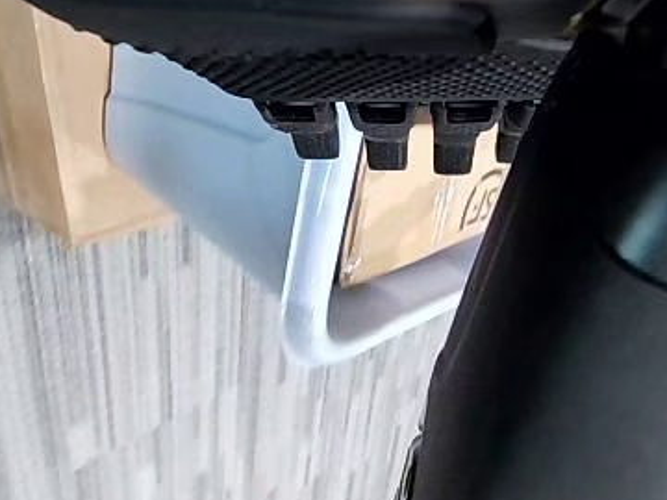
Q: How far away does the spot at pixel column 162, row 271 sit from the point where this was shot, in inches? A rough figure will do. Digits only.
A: 33
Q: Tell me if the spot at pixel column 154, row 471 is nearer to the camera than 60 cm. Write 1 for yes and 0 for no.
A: 0
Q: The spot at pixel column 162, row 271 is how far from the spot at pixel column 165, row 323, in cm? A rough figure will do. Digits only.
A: 9
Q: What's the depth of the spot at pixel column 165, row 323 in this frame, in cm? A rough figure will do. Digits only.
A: 88
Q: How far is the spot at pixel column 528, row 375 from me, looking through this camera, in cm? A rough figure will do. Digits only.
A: 6
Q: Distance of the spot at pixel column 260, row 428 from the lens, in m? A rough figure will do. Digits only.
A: 1.15
